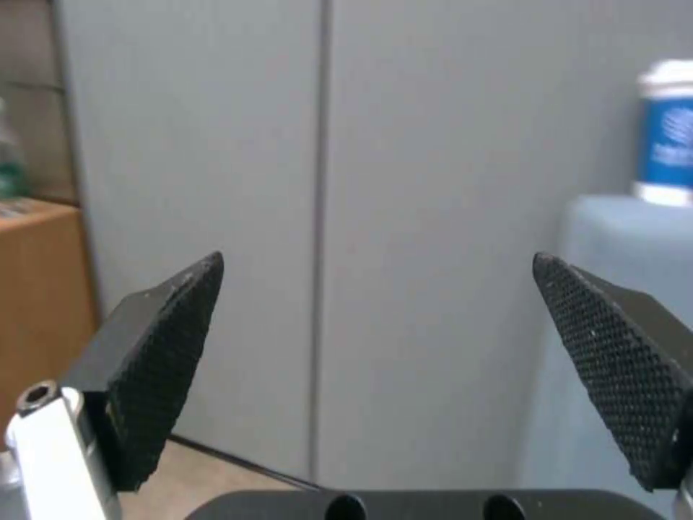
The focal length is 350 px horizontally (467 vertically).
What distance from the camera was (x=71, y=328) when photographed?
0.789m

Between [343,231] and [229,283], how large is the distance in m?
0.256

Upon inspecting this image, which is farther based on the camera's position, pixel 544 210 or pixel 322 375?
pixel 322 375

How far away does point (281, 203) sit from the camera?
612mm

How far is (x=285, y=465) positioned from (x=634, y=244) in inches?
27.78

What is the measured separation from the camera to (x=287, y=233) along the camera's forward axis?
62.5 cm

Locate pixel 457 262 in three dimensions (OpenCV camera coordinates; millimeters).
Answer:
(175, 5, 559)

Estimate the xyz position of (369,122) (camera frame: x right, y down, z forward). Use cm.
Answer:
(3.5, -15.5, 53.5)

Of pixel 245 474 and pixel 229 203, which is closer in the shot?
pixel 229 203

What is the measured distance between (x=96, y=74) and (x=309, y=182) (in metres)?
0.432

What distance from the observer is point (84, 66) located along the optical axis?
64.4 cm

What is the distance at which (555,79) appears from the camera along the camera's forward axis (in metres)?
0.459

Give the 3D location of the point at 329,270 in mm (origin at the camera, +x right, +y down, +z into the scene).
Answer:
(-31, 16, 623)

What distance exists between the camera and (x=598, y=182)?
477 millimetres

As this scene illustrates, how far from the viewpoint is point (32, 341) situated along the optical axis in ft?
2.337

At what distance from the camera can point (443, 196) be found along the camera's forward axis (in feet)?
1.763

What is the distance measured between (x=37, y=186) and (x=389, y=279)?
775 millimetres

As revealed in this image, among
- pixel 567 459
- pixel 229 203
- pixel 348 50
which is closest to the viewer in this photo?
pixel 567 459

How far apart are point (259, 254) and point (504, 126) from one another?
1.430 feet

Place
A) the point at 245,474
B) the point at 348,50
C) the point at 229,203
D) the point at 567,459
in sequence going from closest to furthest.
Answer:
the point at 567,459 → the point at 348,50 → the point at 229,203 → the point at 245,474

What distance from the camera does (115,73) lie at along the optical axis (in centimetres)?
63.0

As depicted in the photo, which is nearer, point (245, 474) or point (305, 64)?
point (305, 64)

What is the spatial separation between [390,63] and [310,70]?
12.2 centimetres
